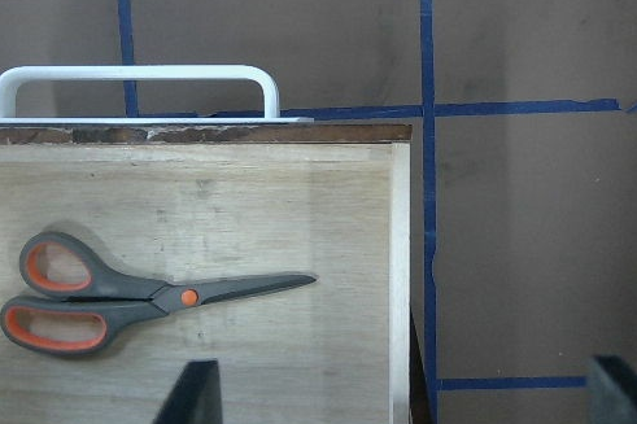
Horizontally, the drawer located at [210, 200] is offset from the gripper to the left.
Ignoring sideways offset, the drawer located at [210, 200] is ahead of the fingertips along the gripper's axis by 23 cm.
